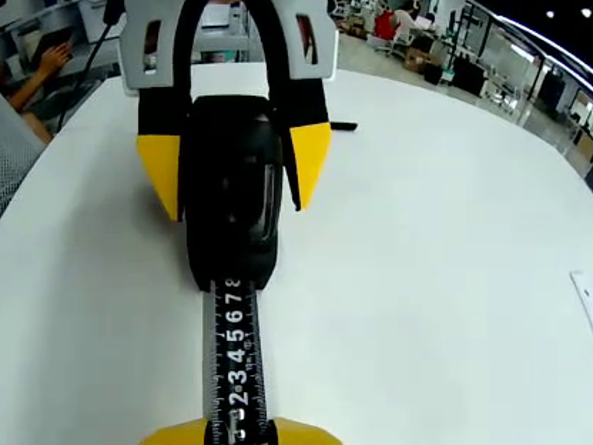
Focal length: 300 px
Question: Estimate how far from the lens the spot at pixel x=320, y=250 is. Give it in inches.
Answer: Approx. 7.2 inches.

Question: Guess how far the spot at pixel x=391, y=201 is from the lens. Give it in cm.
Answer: Approx. 23.2 centimetres.

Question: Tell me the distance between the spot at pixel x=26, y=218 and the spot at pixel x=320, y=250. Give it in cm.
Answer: Approx. 22.6 centimetres.

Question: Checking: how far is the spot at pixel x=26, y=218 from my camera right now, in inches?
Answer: Approx. 6.6 inches.

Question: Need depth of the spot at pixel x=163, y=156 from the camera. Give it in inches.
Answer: Approx. 5.0 inches.

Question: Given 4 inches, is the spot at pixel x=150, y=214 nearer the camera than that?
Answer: No.

